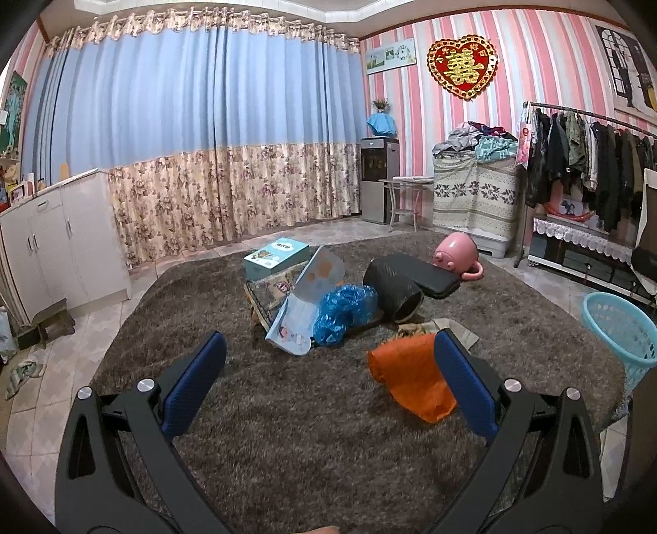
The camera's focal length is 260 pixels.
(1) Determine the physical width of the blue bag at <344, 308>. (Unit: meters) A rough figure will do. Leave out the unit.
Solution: 0.05
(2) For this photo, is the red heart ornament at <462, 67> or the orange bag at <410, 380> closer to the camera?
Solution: orange bag
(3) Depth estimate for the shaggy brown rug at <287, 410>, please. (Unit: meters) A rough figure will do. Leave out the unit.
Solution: 0.21
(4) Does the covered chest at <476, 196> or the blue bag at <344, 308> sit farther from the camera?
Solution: covered chest
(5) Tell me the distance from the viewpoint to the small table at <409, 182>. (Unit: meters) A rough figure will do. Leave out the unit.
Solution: 2.44
